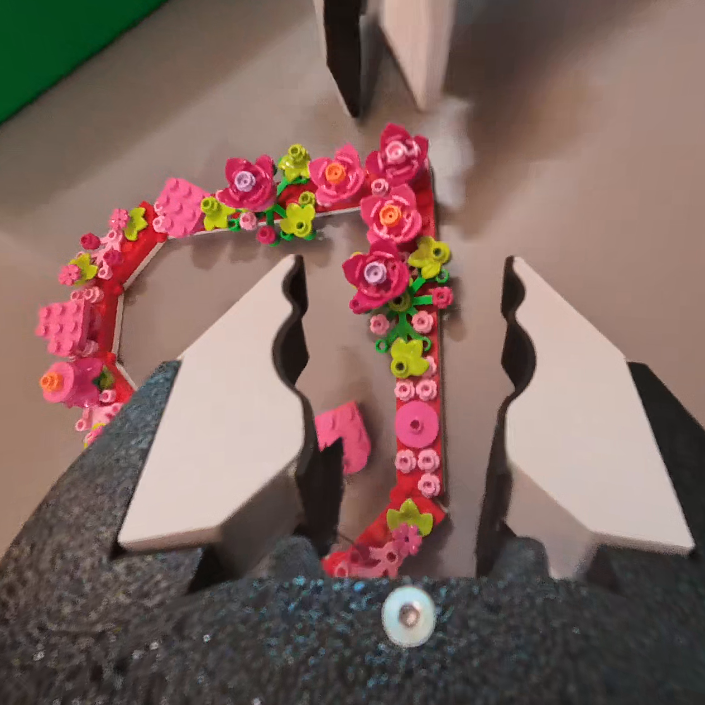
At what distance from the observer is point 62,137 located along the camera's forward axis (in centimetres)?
25.7

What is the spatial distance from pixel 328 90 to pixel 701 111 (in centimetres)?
15.5

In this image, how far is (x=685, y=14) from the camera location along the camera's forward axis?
14.8 centimetres

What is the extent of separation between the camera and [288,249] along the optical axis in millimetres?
198

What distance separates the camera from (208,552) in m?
0.066

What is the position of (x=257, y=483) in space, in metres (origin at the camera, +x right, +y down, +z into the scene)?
(-0.013, 0.019, 0.072)

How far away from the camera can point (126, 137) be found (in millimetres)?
241

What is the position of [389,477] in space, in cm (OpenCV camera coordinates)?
(1.6, 4.5, 17.2)

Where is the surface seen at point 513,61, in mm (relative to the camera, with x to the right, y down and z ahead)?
(69, -123, 170)

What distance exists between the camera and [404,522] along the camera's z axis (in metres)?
0.155

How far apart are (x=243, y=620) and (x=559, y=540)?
0.044m

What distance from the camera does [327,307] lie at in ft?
0.619

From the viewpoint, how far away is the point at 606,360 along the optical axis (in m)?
0.087

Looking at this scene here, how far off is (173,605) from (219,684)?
0.040 feet

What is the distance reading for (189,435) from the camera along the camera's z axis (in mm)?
81
